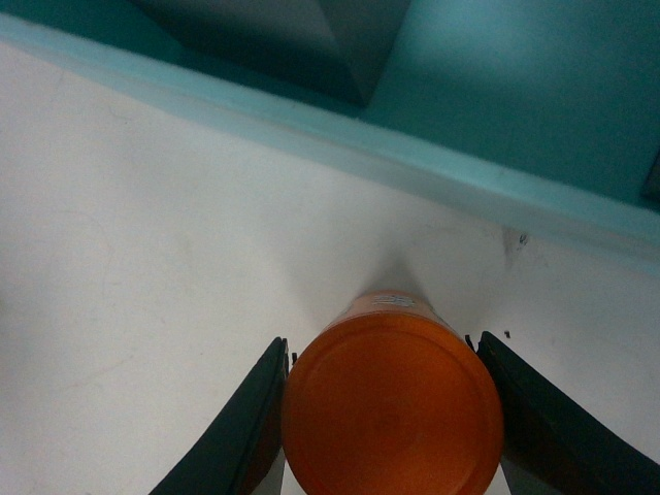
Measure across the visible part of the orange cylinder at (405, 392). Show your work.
Actual size ≈ 4.2 cm
Edges: (285, 392), (496, 392)
Size in the image = 496 - 285 = 211 px
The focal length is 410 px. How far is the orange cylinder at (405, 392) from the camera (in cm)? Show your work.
Depth = focal length · actual size / size in the image = 410 · 4.2 / 211 = 8.2 cm
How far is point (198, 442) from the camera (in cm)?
6.7
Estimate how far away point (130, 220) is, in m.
0.186
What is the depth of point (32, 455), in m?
0.198
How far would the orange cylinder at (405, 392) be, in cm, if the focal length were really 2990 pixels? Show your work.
Depth = focal length · actual size / size in the image = 2990 · 4.2 / 211 = 59.5 cm
